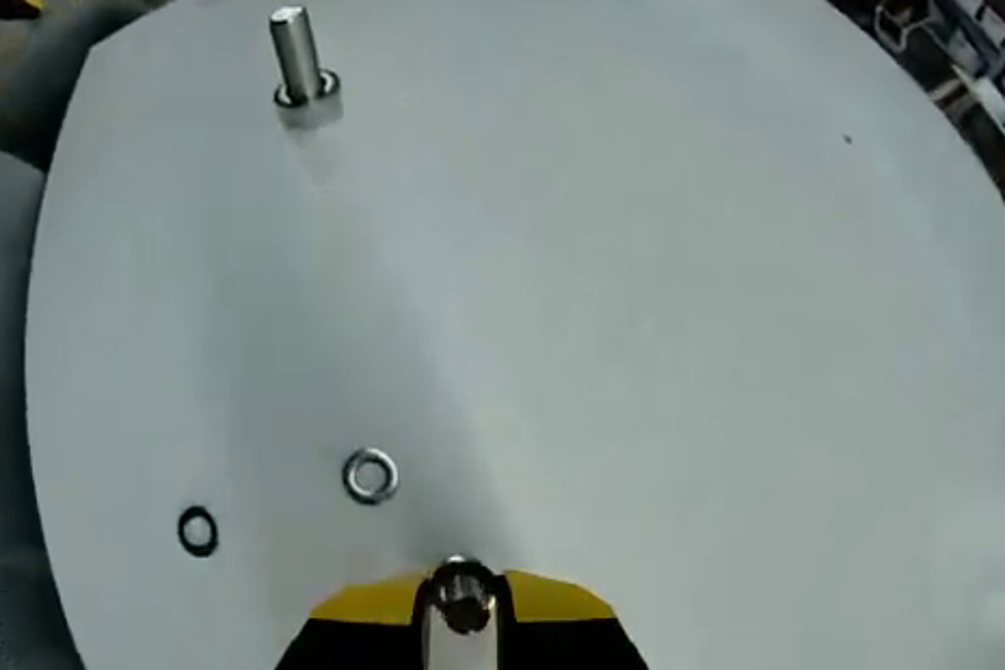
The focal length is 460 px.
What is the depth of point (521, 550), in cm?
14.7
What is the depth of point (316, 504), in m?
0.153
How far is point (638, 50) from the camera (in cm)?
24.4
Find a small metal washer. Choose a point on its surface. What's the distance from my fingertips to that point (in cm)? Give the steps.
Where the fingertips would meet: at (481, 560), depth ≈ 12.8 cm
Small metal washer: at (366, 457), depth ≈ 15.8 cm
Ahead = object depth - fingertip depth = 15.8 - 12.8 = 3.0 cm
Right of the fingertips ≈ -3.8 cm
Down from the fingertips ≈ -2.6 cm
Straight-line distance = √(ahead² + right² + down²) = √(3.0² + (-3.8)² + (-2.6)²) = 5.5 cm
